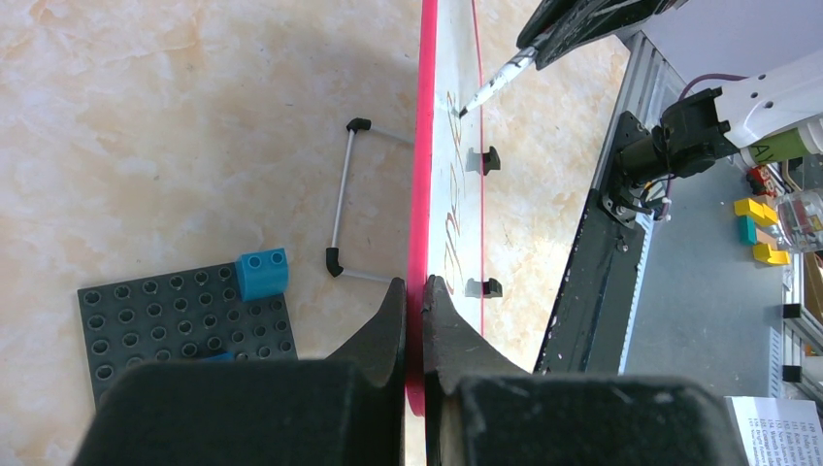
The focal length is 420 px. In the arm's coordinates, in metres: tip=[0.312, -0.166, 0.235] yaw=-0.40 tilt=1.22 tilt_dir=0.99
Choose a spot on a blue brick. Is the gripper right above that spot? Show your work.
Blue brick: pixel (262, 272)
Spot straight below the gripper: (293, 330)
Gap right in the image ≈ -0.034 m
Gap up in the image ≈ 0.037 m
Image right, in the arm's axes = (cos(yaw), sin(yaw)) = (cos(-0.40), sin(-0.40)) = (0.921, -0.389)
Image up, in the arm's axes = (-sin(yaw), cos(yaw)) = (0.389, 0.921)
Move = gap right × image right + gap up × image up = -0.034 × (0.921, -0.389) + 0.037 × (0.389, 0.921) = (-0.017, 0.047) m
Goal = tip + move = (0.312, -0.166) + (-0.017, 0.047) = (0.295, -0.119) m
Length of the move = √((-0.017)² + 0.047²) = 0.050 m
Lined up (within 0.02 m)? 0.050 ≥ 0.02, so no
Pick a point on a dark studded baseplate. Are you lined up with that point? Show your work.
Dark studded baseplate: pixel (155, 316)
Spot straight below the gripper: (293, 330)
Gap right in the image ≈ -0.096 m
Gap up in the image ≈ 0.005 m
Image right, in the arm's axes = (cos(yaw), sin(yaw)) = (cos(-0.40), sin(-0.40)) = (0.921, -0.389)
Image up, in the arm's axes = (-sin(yaw), cos(yaw)) = (0.389, 0.921)
Move = gap right × image right + gap up × image up = -0.096 × (0.921, -0.389) + 0.005 × (0.389, 0.921) = (-0.086, 0.042) m
Goal = tip + move = (0.312, -0.166) + (-0.086, 0.042) = (0.226, -0.124) m
Length of the move = √((-0.086)² + 0.042²) = 0.096 m
Lined up (within 0.02 m)? 0.096 ≥ 0.02, so no
